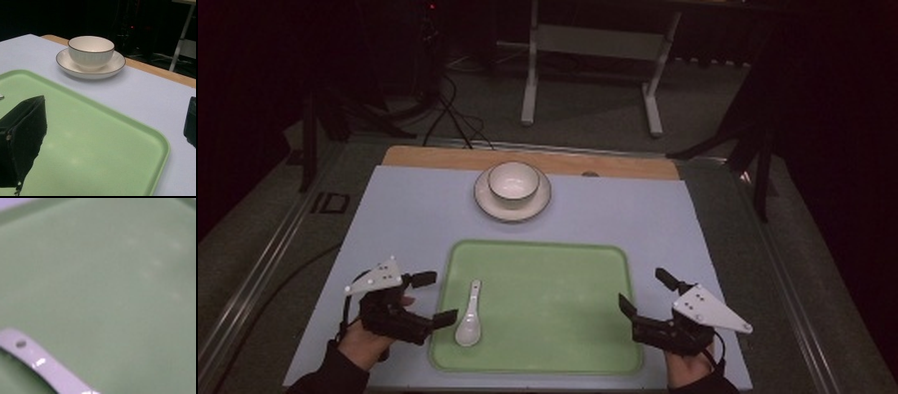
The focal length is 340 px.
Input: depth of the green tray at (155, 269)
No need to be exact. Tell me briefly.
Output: The depth of the green tray at (155, 269) is 12 inches.
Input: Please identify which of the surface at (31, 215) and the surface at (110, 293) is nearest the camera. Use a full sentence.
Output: Depth-wise, of the surface at (31, 215) and the surface at (110, 293), the nearer is the surface at (110, 293).
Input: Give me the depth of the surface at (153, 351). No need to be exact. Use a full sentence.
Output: By my estimate, the surface at (153, 351) is 9 inches from the camera.
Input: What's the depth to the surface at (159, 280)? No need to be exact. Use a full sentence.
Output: Measured from the camera, the surface at (159, 280) is 12 inches away.
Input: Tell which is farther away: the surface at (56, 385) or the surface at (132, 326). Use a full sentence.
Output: Of the surface at (56, 385) and the surface at (132, 326), the more distant from the viewpoint is the surface at (132, 326).
